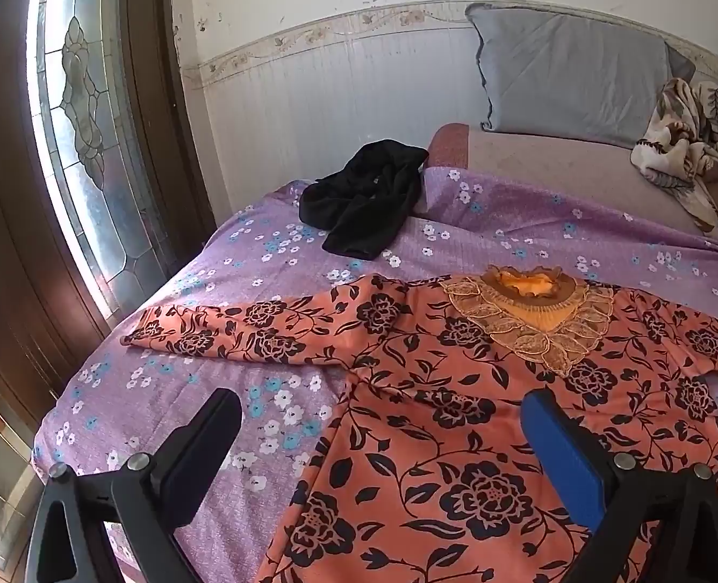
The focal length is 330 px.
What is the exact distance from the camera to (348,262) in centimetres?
61.0

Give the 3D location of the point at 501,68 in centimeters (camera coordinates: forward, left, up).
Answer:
(60.1, -32.9, 53.6)

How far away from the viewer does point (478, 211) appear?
0.642 meters

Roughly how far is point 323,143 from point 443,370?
0.888 m

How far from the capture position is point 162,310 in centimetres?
54.3

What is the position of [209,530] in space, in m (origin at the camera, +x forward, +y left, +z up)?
(0.222, 0.142, -0.218)

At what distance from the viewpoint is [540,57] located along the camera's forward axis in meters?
0.550

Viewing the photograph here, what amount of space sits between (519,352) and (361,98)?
85.5cm

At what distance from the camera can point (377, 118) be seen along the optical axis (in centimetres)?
89.1

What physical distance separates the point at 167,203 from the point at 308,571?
113.8cm

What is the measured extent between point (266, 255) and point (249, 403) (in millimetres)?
389

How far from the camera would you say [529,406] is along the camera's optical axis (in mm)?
97

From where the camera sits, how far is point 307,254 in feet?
2.148

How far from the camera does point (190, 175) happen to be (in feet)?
3.450

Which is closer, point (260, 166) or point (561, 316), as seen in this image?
point (561, 316)

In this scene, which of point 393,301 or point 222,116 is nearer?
point 393,301

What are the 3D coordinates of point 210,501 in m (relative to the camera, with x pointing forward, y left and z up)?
(0.247, 0.146, -0.201)

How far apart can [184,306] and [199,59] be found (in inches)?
40.06

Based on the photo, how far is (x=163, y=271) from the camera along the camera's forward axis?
99.4 cm

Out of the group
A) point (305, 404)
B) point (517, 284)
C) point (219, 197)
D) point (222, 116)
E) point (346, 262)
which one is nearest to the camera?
point (305, 404)

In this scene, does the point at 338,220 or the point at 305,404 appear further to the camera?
the point at 338,220

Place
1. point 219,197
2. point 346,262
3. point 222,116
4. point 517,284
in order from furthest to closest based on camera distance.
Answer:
point 219,197 > point 222,116 > point 346,262 > point 517,284

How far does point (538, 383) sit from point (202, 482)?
1.090 ft
